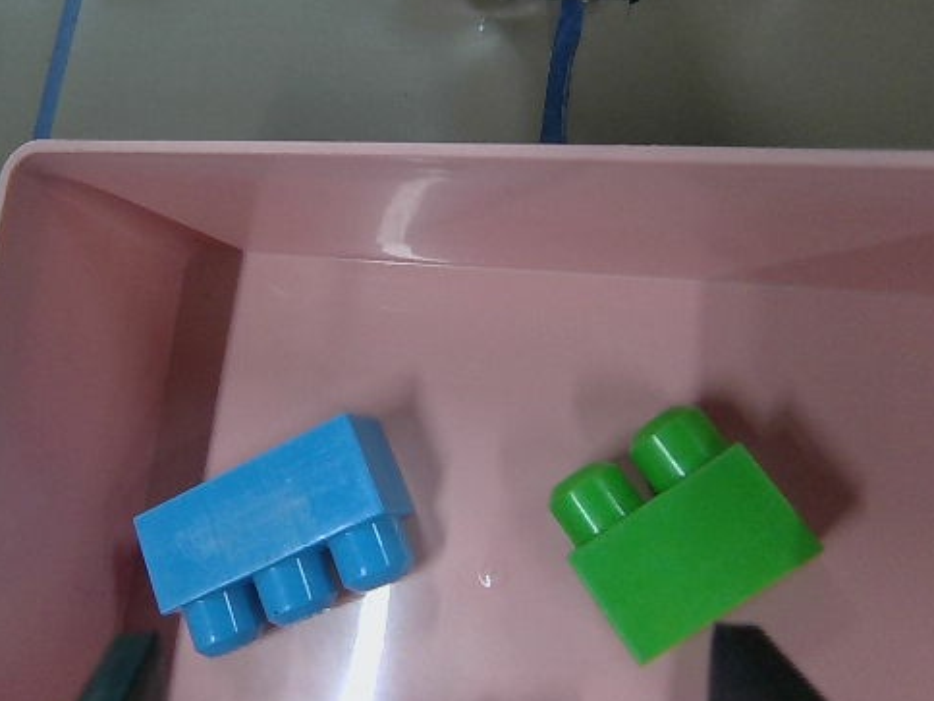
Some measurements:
[request] 250 mm forward along the gripper axis — would that still leave it short of the green brick at (672,560)? True or false?
[reply] false
[request] The blue brick at (234,551): how far in front of the fingers, along the direction the hand points, in mm?
[reply] 155
[request] Could you work out how far sideways the hand needs to shift to line up with the blue brick at (234,551), in mm? Use signs: + is right.
[reply] -59
[request] How far must I translate sideways so my jaws align with the green brick at (672,560), in mm? Positive means right.
[reply] 79
